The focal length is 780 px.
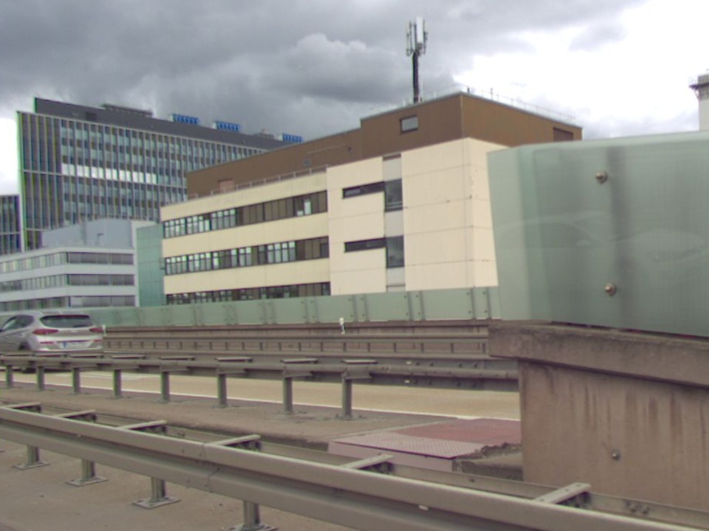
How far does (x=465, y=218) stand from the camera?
5224cm

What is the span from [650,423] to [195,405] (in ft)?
16.7

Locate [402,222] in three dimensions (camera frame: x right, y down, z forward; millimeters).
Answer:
(3554, -2969, 56928)

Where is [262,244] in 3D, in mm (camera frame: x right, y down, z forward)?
(-9148, -2096, 82951)

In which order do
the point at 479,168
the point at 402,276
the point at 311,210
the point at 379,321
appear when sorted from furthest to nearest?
1. the point at 311,210
2. the point at 402,276
3. the point at 479,168
4. the point at 379,321

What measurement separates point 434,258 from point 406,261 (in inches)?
104

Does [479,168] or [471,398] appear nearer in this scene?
[471,398]

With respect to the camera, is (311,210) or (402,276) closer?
(402,276)

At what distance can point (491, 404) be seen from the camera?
9355mm

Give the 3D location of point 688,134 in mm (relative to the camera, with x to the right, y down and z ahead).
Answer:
(1672, -650, 3753)

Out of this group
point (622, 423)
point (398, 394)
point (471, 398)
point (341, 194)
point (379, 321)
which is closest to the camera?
point (622, 423)

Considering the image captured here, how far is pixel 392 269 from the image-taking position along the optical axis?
5754cm

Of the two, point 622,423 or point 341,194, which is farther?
point 341,194

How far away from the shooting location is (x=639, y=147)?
13.0ft

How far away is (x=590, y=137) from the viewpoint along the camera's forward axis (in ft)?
14.0

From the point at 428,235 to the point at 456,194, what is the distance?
3.67m

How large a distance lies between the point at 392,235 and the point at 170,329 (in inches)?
833

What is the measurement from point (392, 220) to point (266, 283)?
27.4 m

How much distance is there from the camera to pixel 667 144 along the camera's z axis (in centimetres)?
372

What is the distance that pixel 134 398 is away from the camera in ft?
34.4

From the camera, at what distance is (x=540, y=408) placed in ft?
28.5

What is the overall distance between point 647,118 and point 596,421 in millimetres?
3727

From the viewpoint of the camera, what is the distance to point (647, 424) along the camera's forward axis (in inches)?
258
